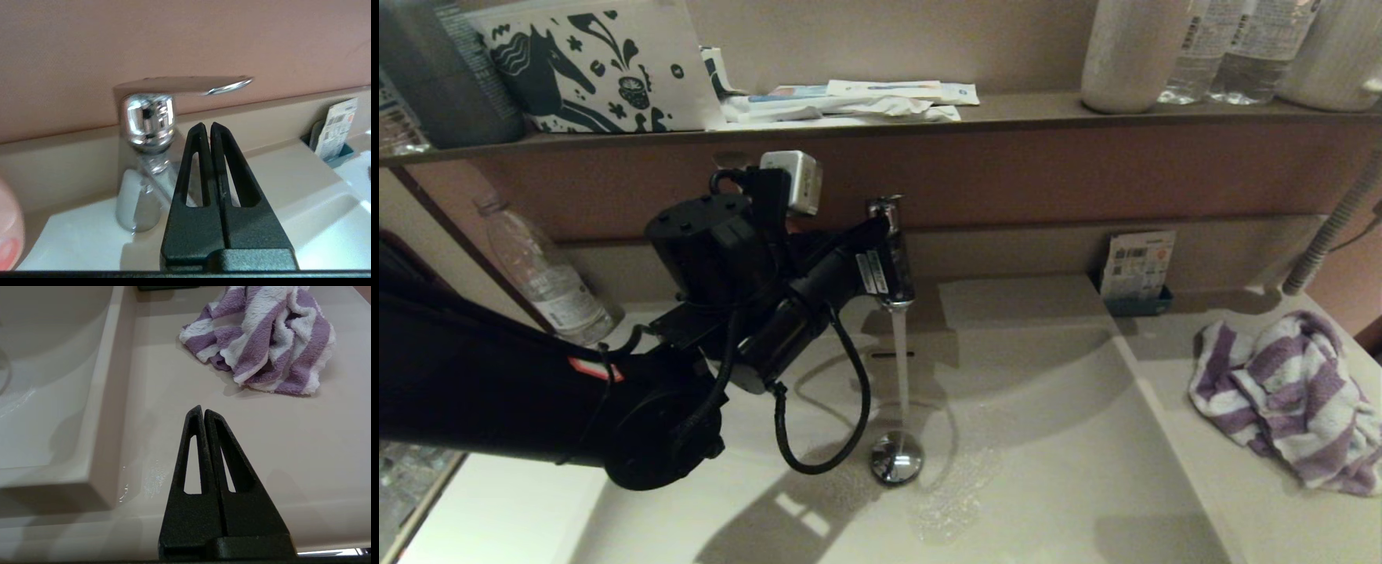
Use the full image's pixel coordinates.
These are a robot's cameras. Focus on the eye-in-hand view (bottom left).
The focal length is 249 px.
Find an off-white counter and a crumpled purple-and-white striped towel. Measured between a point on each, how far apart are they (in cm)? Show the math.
Off-white counter: pixel (345, 432), depth: about 23.7 cm
Crumpled purple-and-white striped towel: pixel (268, 336), depth: about 23.8 cm
Offset across the image: about 11.9 cm
Depth offset = 23.8 - 23.7 = 0.1 cm
Straight-line distance = sqrt(offset across the image^2 + depth offset^2) = sqrt(11.9^2 + 0.1^2) = 11.9 cm
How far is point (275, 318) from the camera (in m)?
0.25
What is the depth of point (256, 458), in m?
0.23
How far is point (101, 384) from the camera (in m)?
0.24
